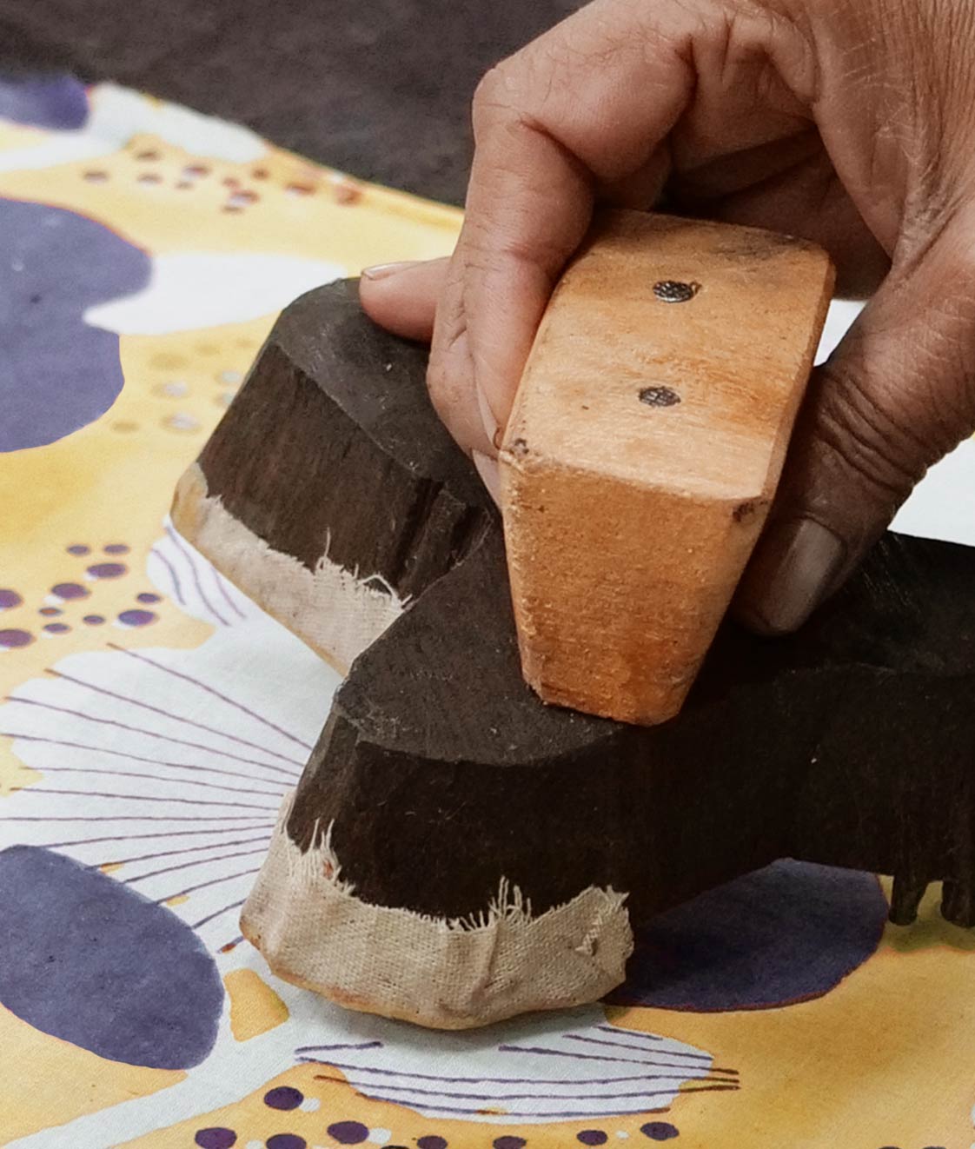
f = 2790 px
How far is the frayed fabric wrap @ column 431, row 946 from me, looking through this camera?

Around 47.1 cm

